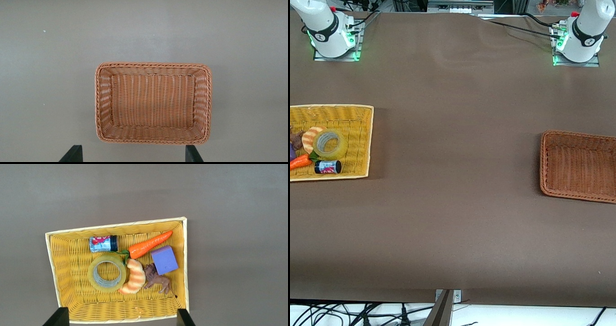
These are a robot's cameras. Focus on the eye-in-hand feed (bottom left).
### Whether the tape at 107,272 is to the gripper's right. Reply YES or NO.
NO

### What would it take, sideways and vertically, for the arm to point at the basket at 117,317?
left: 4.4 centimeters / down: 20.2 centimeters

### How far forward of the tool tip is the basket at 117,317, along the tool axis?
36.8 centimeters

